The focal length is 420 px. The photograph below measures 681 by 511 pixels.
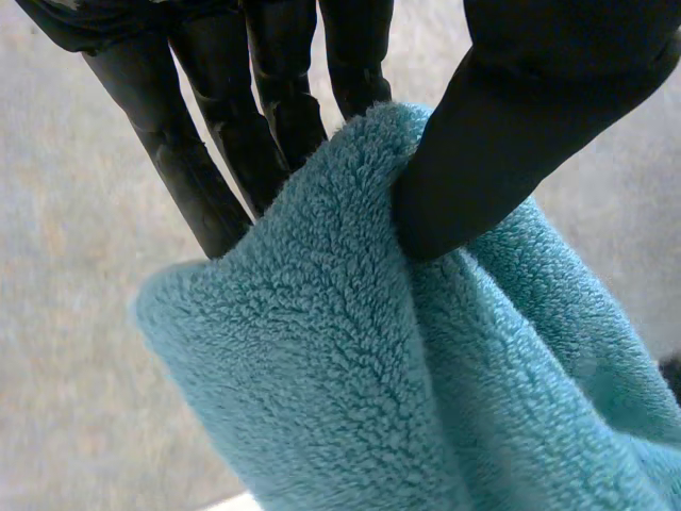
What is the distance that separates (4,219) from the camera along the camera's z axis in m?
0.567

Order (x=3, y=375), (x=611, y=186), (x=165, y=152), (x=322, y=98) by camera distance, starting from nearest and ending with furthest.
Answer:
1. (x=165, y=152)
2. (x=3, y=375)
3. (x=322, y=98)
4. (x=611, y=186)

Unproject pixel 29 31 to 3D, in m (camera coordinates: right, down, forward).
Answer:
(-0.450, -0.328, 0.597)

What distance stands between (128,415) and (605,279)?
3.420 ft

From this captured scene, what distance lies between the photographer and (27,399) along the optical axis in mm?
558

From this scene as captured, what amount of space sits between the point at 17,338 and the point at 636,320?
1.265 metres

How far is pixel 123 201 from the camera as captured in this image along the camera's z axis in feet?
2.044

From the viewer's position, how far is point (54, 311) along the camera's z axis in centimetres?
57.9

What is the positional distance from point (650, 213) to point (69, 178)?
4.219 ft

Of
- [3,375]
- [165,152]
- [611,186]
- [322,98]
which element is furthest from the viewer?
[611,186]

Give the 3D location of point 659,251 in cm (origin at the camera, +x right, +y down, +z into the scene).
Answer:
(82.4, -1.9, 107.3)

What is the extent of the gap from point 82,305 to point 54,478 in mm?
235

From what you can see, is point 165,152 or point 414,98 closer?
point 165,152

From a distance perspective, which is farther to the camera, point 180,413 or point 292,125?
point 180,413

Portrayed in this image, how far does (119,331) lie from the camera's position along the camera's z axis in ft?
1.989

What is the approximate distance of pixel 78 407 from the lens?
579mm

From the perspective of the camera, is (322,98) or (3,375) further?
(322,98)

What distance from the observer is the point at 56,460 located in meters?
0.565

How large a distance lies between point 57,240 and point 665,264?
1343 millimetres

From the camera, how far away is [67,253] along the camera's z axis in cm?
59.1

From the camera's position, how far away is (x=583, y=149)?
1001 mm

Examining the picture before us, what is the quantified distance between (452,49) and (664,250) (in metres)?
0.768

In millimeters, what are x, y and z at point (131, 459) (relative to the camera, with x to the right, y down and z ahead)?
(-303, 289, 597)
